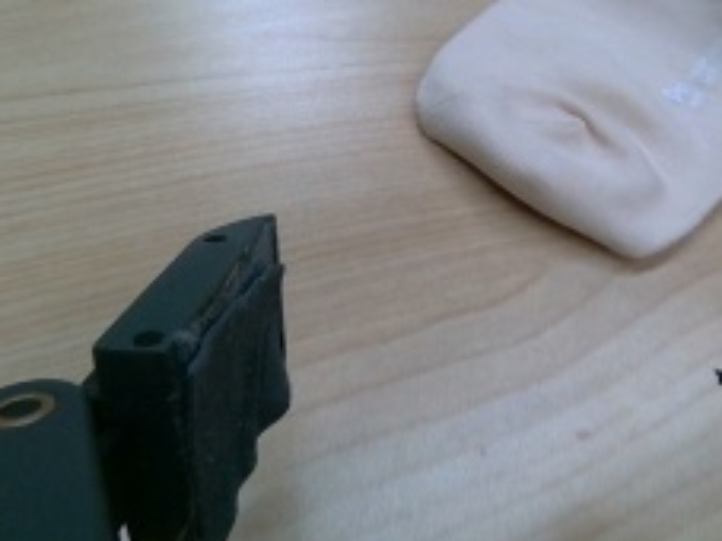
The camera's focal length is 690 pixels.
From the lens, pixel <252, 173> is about 0.160 meters away.
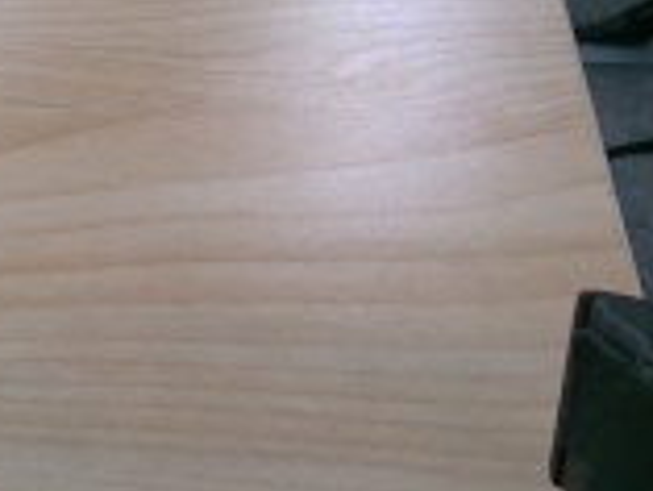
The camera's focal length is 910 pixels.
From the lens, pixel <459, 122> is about 0.196 meters away.
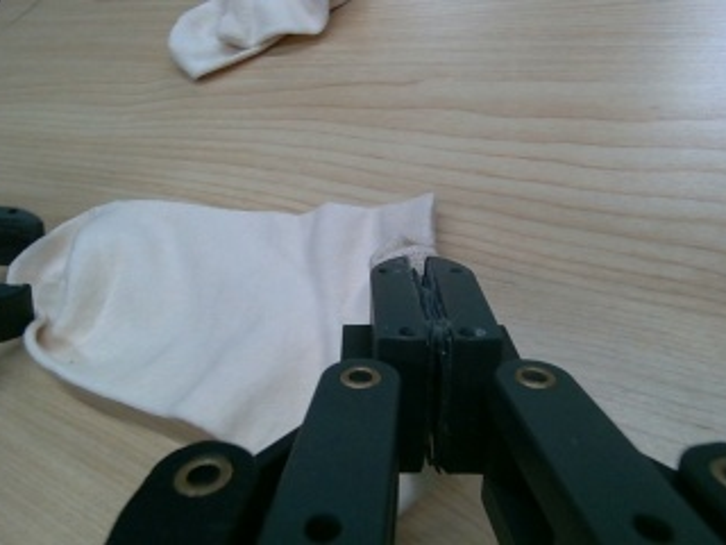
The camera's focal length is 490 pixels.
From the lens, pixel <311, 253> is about 0.160 meters away.
